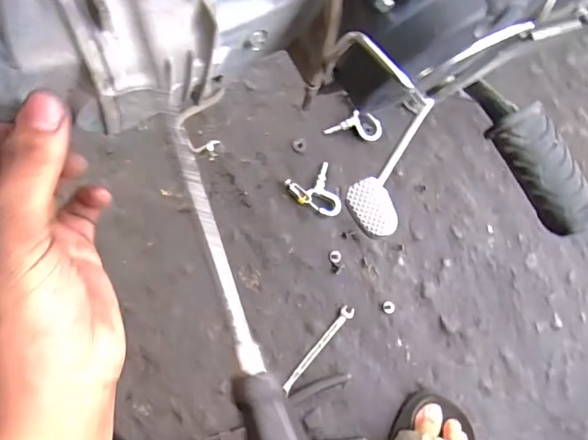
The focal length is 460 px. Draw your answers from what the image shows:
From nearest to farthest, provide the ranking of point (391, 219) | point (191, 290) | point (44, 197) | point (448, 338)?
1. point (44, 197)
2. point (391, 219)
3. point (191, 290)
4. point (448, 338)

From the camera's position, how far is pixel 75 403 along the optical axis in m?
0.174

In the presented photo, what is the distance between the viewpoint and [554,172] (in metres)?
0.348

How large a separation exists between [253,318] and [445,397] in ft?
0.897

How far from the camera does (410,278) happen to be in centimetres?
64.3

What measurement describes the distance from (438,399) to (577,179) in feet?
1.230

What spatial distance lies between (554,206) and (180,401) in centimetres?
46.8

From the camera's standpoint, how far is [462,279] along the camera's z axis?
0.656 m

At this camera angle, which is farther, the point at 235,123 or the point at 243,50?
the point at 235,123

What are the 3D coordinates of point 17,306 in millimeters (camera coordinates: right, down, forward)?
(-97, 31, 156)

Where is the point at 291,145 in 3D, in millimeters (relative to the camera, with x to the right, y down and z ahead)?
(-5, -101, 639)

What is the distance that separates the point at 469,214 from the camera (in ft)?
2.220

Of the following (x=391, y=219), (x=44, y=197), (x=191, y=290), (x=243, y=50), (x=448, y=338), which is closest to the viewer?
(x=44, y=197)

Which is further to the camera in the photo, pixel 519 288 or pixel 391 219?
pixel 519 288

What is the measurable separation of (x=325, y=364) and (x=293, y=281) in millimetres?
115

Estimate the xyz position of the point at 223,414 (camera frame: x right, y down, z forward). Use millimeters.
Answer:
(-89, 245, 574)

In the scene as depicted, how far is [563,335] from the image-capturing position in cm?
66.2

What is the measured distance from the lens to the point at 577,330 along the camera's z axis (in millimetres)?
669

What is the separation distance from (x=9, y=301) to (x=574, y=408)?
2.385 feet

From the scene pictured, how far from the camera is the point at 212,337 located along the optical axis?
587mm

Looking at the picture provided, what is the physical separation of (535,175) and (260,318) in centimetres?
37.2

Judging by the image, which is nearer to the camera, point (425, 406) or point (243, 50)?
point (243, 50)

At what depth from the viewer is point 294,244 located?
2.023ft
